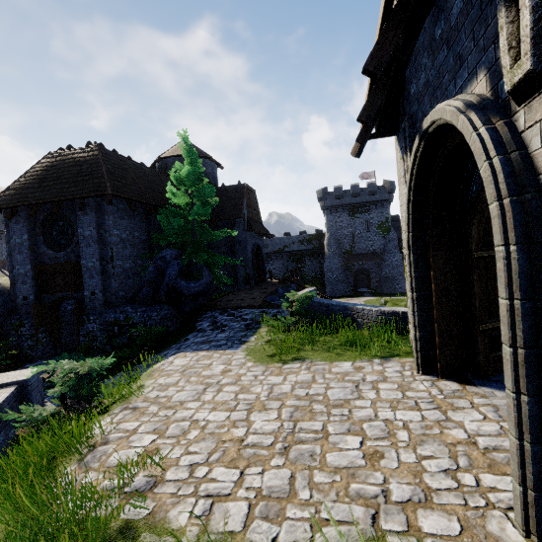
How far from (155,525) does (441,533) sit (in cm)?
246

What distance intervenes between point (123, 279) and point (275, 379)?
12.3 meters

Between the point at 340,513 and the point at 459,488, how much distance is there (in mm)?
1173

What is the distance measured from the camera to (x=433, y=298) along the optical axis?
5.30m

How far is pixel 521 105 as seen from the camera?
7.63 feet

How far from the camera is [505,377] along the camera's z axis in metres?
2.42

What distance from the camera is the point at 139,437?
456cm

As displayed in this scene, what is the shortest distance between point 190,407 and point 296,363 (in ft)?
8.19

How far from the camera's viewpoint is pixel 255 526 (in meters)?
2.83

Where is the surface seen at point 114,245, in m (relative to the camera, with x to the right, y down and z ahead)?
(-7.46, -1.25, 15.43)

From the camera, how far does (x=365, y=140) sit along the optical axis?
569 centimetres

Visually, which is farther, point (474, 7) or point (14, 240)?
point (14, 240)

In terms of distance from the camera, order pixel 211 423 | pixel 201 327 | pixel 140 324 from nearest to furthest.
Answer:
pixel 211 423 → pixel 201 327 → pixel 140 324

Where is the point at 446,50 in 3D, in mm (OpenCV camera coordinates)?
(2138, -2678, 3684)

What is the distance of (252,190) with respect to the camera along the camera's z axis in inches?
1155

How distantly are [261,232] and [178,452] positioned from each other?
25.0 meters

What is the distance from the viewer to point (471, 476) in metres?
3.08

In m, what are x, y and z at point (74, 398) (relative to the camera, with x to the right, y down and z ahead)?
(-3.98, 2.58, 6.69)

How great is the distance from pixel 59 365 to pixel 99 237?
10479mm

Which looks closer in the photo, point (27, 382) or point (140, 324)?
point (27, 382)

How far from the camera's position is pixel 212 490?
3339 millimetres

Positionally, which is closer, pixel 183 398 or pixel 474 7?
pixel 474 7

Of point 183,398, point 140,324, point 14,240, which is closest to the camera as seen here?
point 183,398
